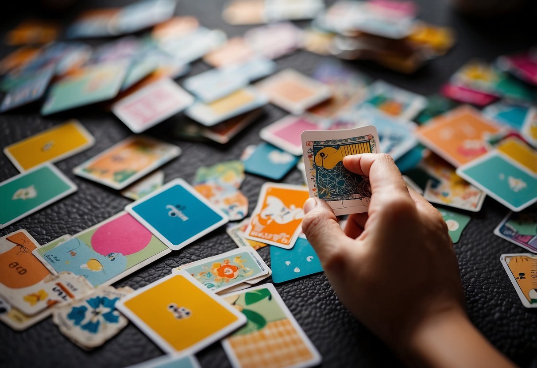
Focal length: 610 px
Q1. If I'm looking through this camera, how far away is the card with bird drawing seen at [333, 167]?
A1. 42.7 cm.

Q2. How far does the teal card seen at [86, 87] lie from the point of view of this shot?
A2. 55.7 cm.

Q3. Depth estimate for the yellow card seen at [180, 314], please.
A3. 38.4 cm.

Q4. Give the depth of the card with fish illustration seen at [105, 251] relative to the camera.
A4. 42.1 cm.

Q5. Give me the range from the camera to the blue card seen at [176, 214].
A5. 44.5 cm.

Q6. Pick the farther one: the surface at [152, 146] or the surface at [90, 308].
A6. The surface at [152, 146].

